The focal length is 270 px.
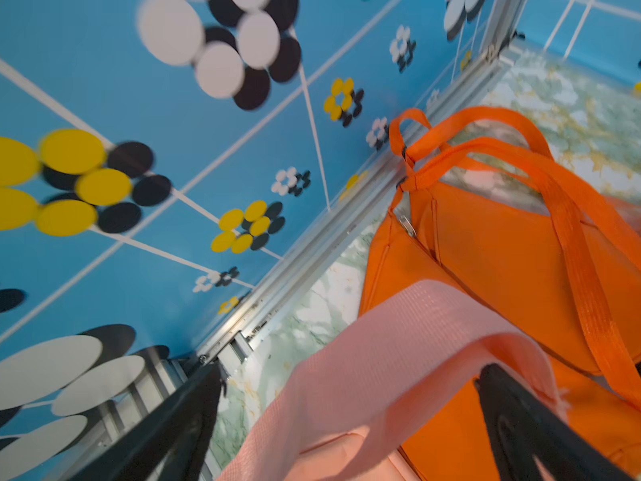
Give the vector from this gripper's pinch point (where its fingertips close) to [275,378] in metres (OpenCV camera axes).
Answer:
(-0.061, 0.111, 0.245)

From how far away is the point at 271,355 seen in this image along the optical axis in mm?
354

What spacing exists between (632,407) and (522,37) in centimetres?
51.9

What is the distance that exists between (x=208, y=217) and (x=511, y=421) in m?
0.264

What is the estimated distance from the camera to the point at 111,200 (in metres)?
0.202

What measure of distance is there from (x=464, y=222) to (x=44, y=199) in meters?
0.387

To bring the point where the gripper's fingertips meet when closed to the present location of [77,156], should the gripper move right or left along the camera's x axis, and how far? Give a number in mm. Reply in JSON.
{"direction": "left", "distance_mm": 154}

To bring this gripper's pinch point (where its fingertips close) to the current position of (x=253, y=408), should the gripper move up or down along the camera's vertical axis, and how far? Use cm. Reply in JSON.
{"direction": "down", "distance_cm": 14.1}

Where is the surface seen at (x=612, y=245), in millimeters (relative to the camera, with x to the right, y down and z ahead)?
(323, 6, 268)

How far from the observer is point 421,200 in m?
0.361

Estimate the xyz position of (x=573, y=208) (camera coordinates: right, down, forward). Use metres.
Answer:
(0.299, -0.035, 0.288)

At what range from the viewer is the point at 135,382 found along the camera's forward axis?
36.2 cm

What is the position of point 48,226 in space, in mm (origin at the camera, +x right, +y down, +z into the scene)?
(-172, -9, 189)

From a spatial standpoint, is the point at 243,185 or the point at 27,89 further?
the point at 243,185

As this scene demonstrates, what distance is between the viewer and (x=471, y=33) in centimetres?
39.4

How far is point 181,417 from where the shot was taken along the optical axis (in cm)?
8.7

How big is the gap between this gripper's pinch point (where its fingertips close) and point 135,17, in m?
0.197

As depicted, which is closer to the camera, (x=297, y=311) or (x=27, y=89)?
(x=27, y=89)

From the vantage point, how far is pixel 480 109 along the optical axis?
37.3 centimetres

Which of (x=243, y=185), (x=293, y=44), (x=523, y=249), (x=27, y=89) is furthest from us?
(x=523, y=249)

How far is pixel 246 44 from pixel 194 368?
37.3 cm

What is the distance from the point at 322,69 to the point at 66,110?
189 millimetres

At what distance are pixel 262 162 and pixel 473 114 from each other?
321mm

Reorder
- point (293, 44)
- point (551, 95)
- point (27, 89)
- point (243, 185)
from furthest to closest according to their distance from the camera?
point (551, 95), point (243, 185), point (293, 44), point (27, 89)

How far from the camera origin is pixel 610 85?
0.348m

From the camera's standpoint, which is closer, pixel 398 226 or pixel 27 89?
pixel 27 89

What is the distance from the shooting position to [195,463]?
9.6 centimetres
